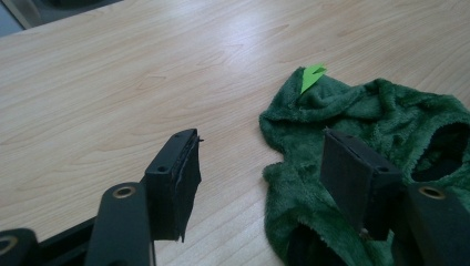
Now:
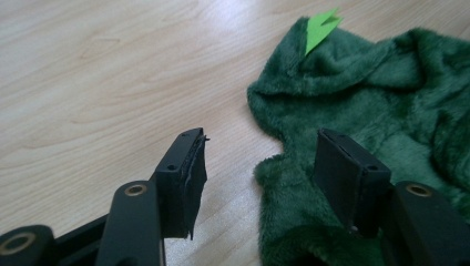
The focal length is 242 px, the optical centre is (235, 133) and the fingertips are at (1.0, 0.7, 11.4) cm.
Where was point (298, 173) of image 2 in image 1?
[293, 172]
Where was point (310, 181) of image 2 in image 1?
[303, 179]
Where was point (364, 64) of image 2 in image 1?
[342, 102]
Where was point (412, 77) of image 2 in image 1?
[377, 111]
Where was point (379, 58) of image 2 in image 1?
[353, 97]
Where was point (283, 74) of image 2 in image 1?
[285, 106]
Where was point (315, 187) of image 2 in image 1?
[304, 183]
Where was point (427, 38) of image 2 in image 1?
[384, 85]
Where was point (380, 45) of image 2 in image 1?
[354, 89]
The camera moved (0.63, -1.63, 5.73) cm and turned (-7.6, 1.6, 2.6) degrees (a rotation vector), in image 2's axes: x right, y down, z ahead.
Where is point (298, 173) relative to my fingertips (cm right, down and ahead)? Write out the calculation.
In image 1: (293, 172)
Lens distortion: small
Without the rotation = (293, 172) rotated by (7.6, -1.6, -2.6) degrees = (286, 137)
Parallax in y = 137 - 173 = -36 px
Pixels from centre = 137 - 133 = 4 px
Depth = (focal length * move down - pixels from centre * move ahead) / parallax = (242 * (-1.63) - 4 * 5.73) / (-36) = (-394.46 - 22.92) / (-36) = -417.38 / (-36) = 11.6 cm
Right of the camera = (x - centre x) * depth / focal length = (298 - 235) * 11.6 / 242 = 3.0 cm
Down from the camera = (y - centre y) * depth / focal length = (173 - 133) * 11.6 / 242 = 1.9 cm
From the fingertips = (right, down, depth) - fingertips = (3.0, 1.9, 11.6) - (1.0, 0.7, 11.4) = (2.0, 1.2, 0.2) cm
Is that point where the fingertips would close? maybe
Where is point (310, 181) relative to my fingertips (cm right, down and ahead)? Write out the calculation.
In image 1: (303, 179)
Lens distortion: small
Without the rotation = (303, 179) rotated by (7.6, -1.6, -2.6) degrees = (296, 143)
Parallax in y = 143 - 181 = -38 px
Pixels from centre = 143 - 133 = 10 px
Depth = (focal length * move down - pixels from centre * move ahead) / parallax = (242 * (-1.63) - 10 * 5.73) / (-38) = (-394.46 - 57.3) / (-38) = -451.76 / (-38) = 11.9 cm
Right of the camera = (x - centre x) * depth / focal length = (310 - 235) * 11.9 / 242 = 3.7 cm
Down from the camera = (y - centre y) * depth / focal length = (181 - 133) * 11.9 / 242 = 2.4 cm
From the fingertips = (right, down, depth) - fingertips = (3.7, 2.4, 11.9) - (1.0, 0.7, 11.4) = (2.7, 1.7, 0.5) cm
Is that point where the fingertips would close? maybe
